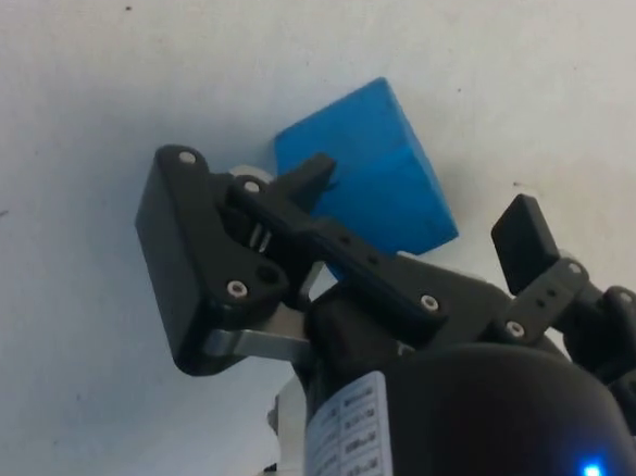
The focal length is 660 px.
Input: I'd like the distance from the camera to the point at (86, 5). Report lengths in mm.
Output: The depth is 228 mm.
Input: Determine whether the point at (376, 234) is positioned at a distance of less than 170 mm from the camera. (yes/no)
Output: no
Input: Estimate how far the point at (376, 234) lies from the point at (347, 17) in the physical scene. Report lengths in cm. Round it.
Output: Estimated: 8 cm.
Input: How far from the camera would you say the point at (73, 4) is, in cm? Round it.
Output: It's 23 cm away.
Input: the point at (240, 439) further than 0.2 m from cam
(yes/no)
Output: yes
